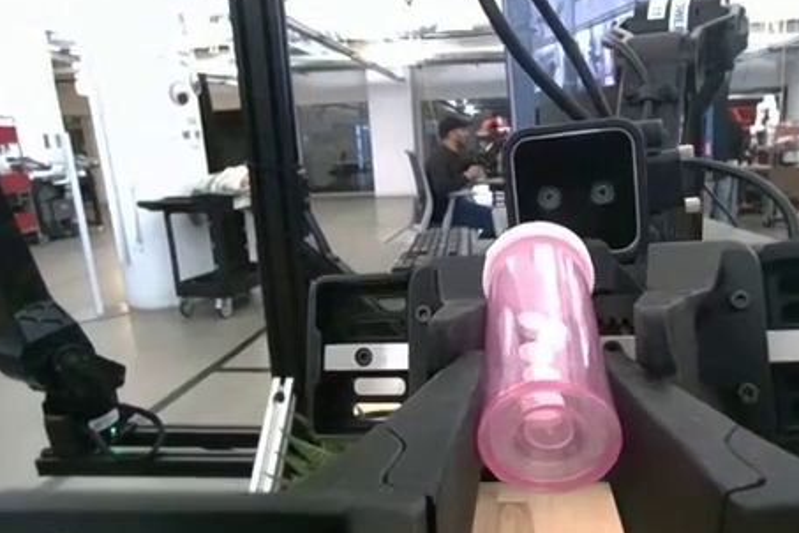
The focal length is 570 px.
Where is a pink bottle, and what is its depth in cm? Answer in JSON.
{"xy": [551, 436], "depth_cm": 8.9}
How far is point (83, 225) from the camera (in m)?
4.46
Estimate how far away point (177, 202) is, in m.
3.74
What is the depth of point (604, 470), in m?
0.09
